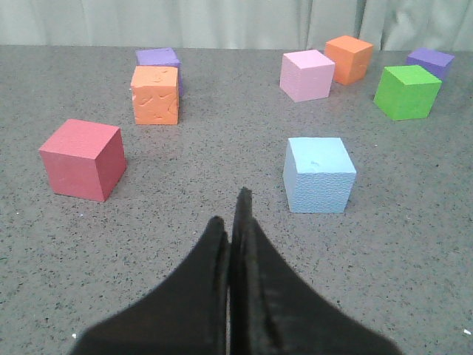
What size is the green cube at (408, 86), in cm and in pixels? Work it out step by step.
Actual span ≈ 8.9 cm
Edges: (398, 119), (416, 65)
Span in the image = √((416 - 398)² + (119 - 65)²) = 57 px
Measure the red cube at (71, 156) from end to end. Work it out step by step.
Actual span ≈ 9.4 cm
Edges: (39, 151), (126, 167)
Span in the image = √((126 - 39)² + (167 - 151)²) = 88 px
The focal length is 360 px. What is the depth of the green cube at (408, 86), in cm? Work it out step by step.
Depth = focal length · actual span / span in the image = 360 · 8.9 / 57 = 56.2 cm
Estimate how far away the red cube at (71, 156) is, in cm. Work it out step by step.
Depth = focal length · actual span / span in the image = 360 · 9.4 / 88 = 38.5 cm
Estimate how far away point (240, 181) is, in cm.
43.2
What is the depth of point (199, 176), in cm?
43.6
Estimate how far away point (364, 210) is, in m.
0.404
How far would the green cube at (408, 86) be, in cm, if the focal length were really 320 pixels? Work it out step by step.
Depth = focal length · actual span / span in the image = 320 · 8.9 / 57 = 50.0 cm
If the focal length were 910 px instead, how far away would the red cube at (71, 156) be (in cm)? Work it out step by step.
Depth = focal length · actual span / span in the image = 910 · 9.4 / 88 = 97.2 cm
